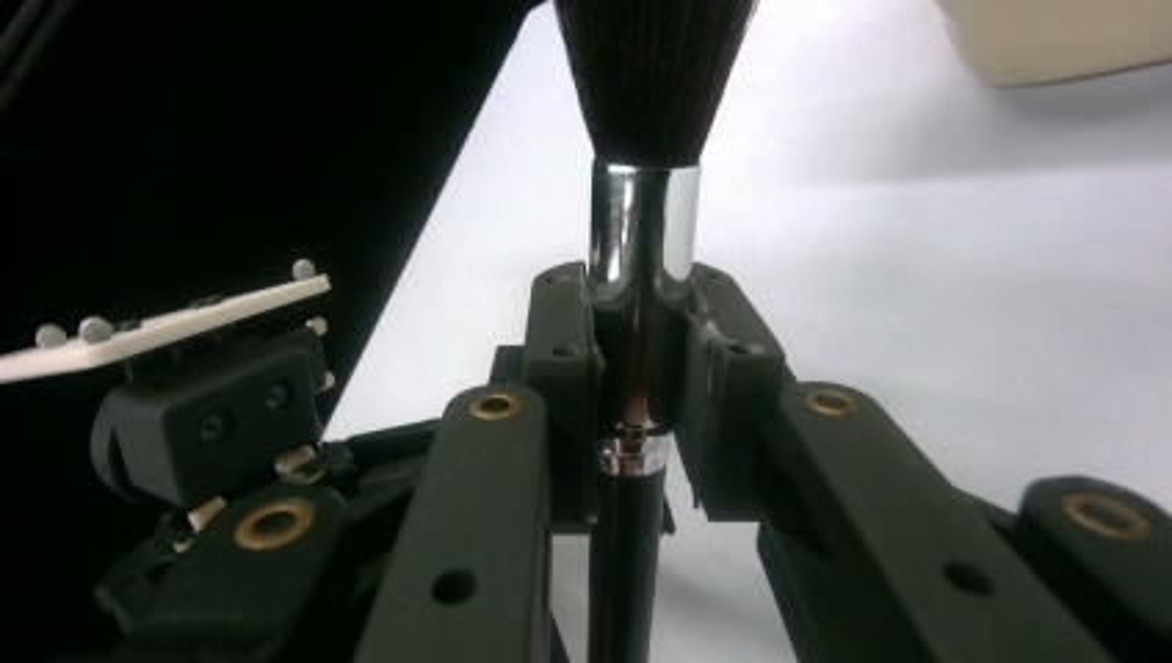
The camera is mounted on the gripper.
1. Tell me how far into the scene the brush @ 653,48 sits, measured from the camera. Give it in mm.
74 mm.
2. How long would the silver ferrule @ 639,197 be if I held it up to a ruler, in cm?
4.2 cm.
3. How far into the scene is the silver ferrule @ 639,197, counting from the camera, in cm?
The depth is 8.6 cm.
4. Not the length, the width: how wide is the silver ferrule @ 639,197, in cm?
Somewhere near 1.2 cm.
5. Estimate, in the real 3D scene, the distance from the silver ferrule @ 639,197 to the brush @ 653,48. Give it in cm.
Best guess: 2.0 cm.
